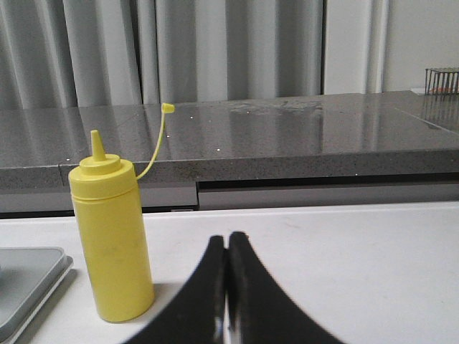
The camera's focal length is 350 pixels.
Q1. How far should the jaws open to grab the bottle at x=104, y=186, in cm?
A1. roughly 6.0 cm

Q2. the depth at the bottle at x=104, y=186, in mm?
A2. Approximately 329 mm.

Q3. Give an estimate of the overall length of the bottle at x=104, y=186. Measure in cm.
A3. Around 20.0 cm long.

